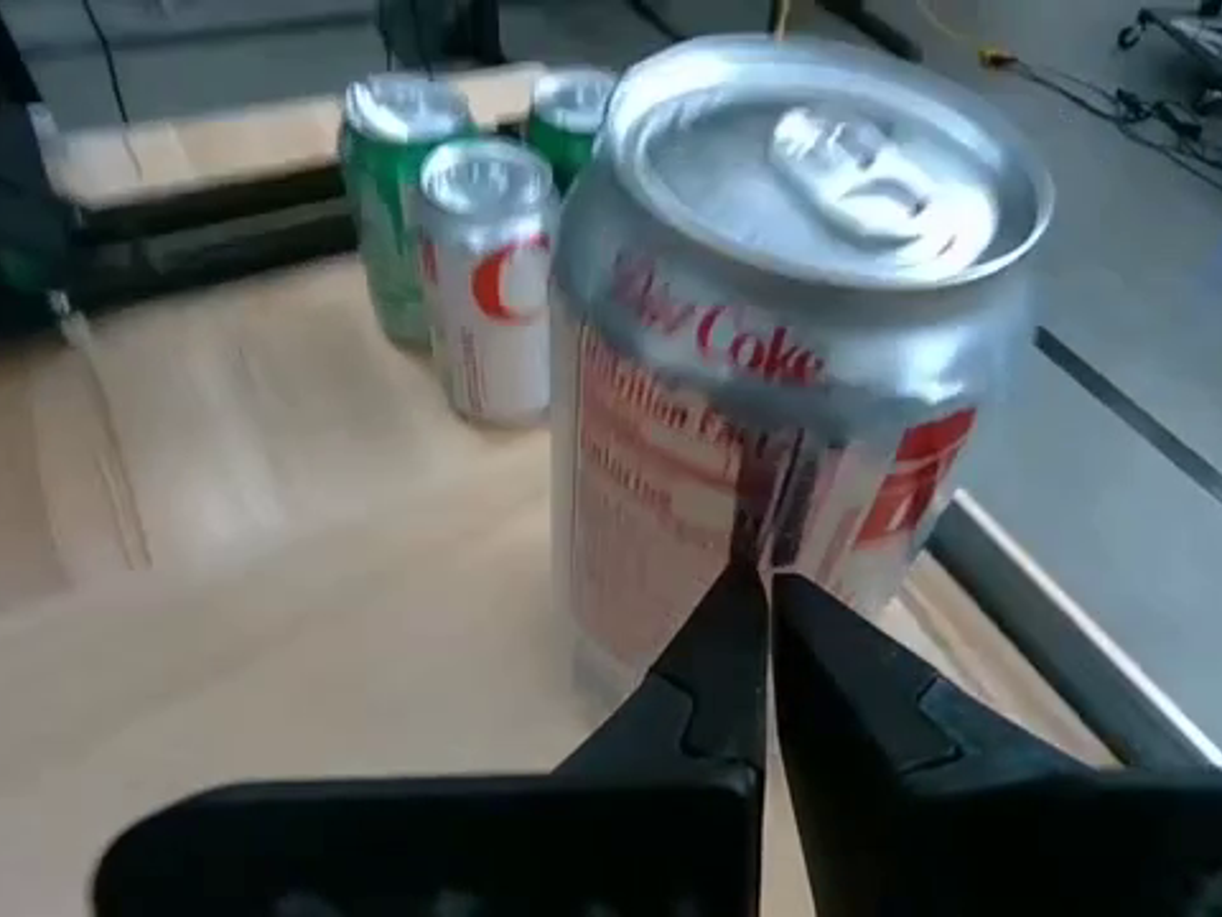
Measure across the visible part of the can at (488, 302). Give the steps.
Real size ~ 13.2 cm
Edge pixels: (488, 138), (488, 421)
Size in pixels = 421 - 138 = 283 px
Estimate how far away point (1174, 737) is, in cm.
33.5
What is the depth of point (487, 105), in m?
0.597
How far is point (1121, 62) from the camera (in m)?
3.038
